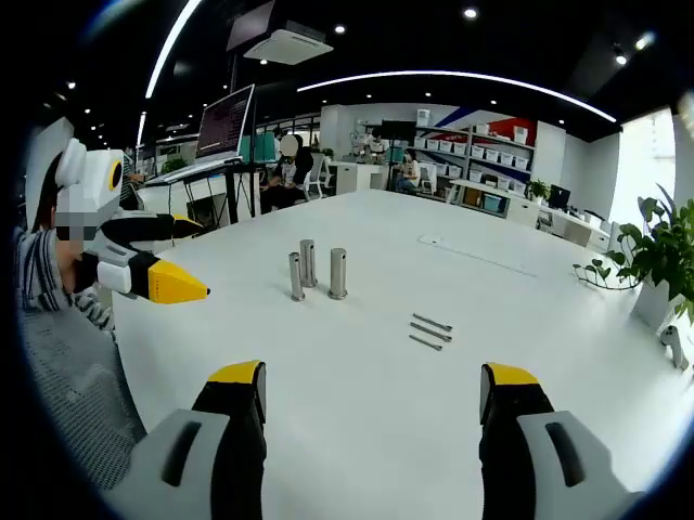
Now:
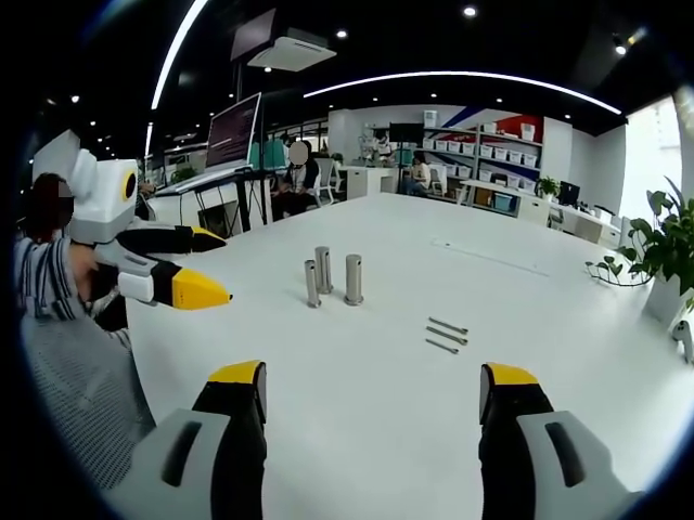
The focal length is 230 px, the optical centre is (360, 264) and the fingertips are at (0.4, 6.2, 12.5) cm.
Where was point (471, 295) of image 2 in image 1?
[457, 293]
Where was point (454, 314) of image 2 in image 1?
[440, 312]
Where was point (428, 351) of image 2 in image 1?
[413, 348]
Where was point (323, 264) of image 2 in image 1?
[308, 258]
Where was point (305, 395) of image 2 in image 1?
[290, 391]
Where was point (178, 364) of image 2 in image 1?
[162, 359]
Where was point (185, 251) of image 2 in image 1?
[167, 239]
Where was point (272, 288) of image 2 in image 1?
[256, 281]
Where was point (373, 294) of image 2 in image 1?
[358, 289]
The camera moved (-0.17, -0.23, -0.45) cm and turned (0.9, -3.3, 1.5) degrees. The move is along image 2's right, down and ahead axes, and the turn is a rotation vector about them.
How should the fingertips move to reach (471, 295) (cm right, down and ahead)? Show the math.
Match in image 1: (457, 293)
Lens distortion: small
With the camera's turn undone = (457, 293) rotated by (-0.9, 3.3, -1.5) degrees = (474, 295)
Parallax in x = 474 - 471 = 3 px, too small to triangulate
Estimated depth ≈ 32.0 cm
Right of the camera ≈ 16.9 cm
Down from the camera ≈ 4.7 cm
From the fingertips = (right, down, depth) - fingertips = (16.9, 4.7, 32.0) - (0.4, 6.2, 12.5) = (16.5, -1.5, 19.5) cm
Would the fingertips close on that exact spot? no
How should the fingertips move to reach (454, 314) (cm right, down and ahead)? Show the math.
Match in image 1: (440, 312)
Lens distortion: small
With the camera's turn undone = (440, 312) rotated by (-0.9, 3.3, -1.5) degrees = (457, 315)
Parallax in x = 457 - 454 = 3 px, too small to triangulate
Estimated depth ≈ 27.9 cm
Right of the camera ≈ 12.4 cm
Down from the camera ≈ 6.6 cm
From the fingertips = (right, down, depth) - fingertips = (12.4, 6.6, 27.9) - (0.4, 6.2, 12.5) = (12.0, 0.4, 15.4) cm
Would the fingertips close on that exact spot? no
